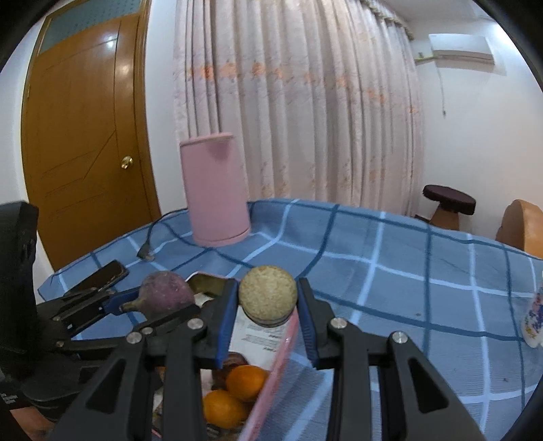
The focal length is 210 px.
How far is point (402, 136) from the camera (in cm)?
156.8
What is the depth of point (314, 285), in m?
0.30
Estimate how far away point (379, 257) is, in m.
0.33
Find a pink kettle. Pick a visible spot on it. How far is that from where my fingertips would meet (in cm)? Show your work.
Where the fingertips would meet: at (267, 289), depth ≈ 12.9 cm
Pink kettle: at (216, 193), depth ≈ 39.1 cm
Forward = object depth - fingertip depth = 39.1 - 12.9 = 26.2 cm
Right of the fingertips ≈ -9.7 cm
Down from the fingertips ≈ -11.1 cm
Distance = √(forward² + right² + down²) = √(26.2² + (-9.7)² + (-11.1)²) = 30.1 cm
